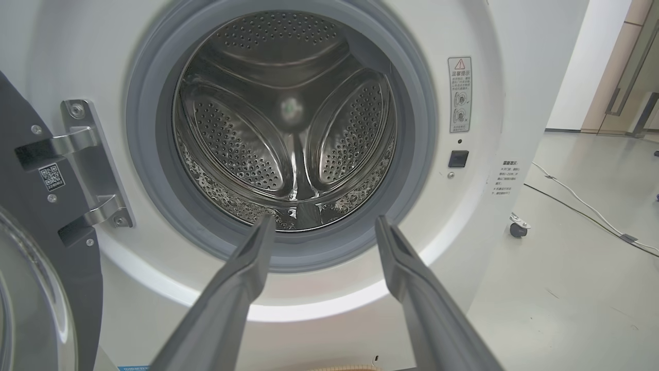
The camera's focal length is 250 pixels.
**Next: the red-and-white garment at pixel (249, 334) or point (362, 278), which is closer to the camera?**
I don't see the red-and-white garment anywhere in the frame.

